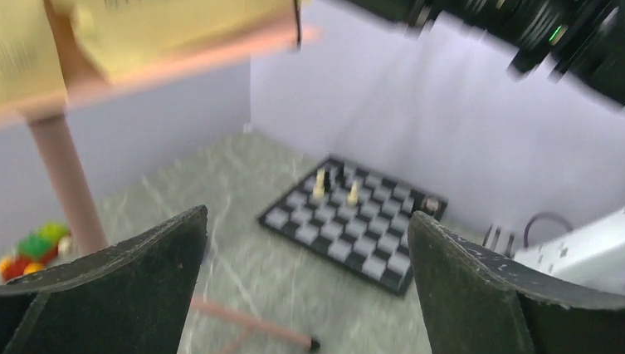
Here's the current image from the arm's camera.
Between the point at (266, 263) and the point at (306, 144), the greater distance from the camera belongs to the point at (306, 144).
From the point at (248, 202) to the point at (306, 144) it is 27.7 cm.
The Euclidean distance from the point at (422, 95) to the point at (159, 199) measures 59.8 cm.
Along the camera's viewing axis, the point at (159, 199) is 76.5 cm out.
Looking at the point at (422, 95) and the point at (396, 169), the camera sits closer to the point at (422, 95).
